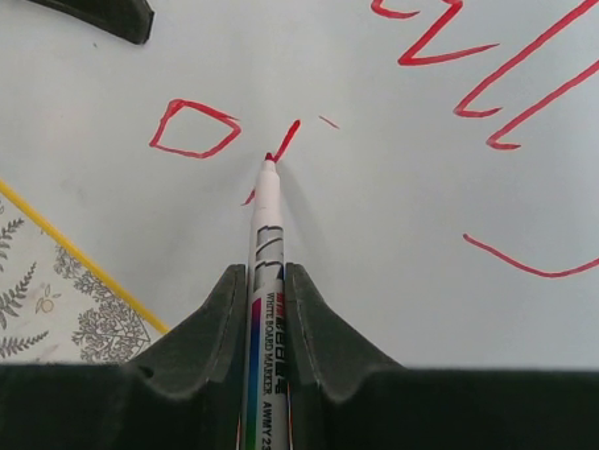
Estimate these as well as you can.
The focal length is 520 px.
1. How far is the spot at pixel x=424, y=77 from where the picture was taken?
Around 15 centimetres
2. How far is the spot at pixel x=529, y=29 from me, looking through this camera?
Around 14 centimetres
3. Can you tell if the spot at pixel x=153, y=309 is closer to the camera than the spot at pixel x=77, y=155? Yes or no?
No
4. Is the spot at pixel x=220, y=137 nearer to the point the photo was taken from than the spot at pixel x=405, y=57? Yes or no?
No
5. Distance, the spot at pixel x=405, y=57 to the spot at pixel x=250, y=317?
Around 9 centimetres
6. Tell me the distance from the camera to the spot at pixel x=250, y=317.
Around 13 centimetres
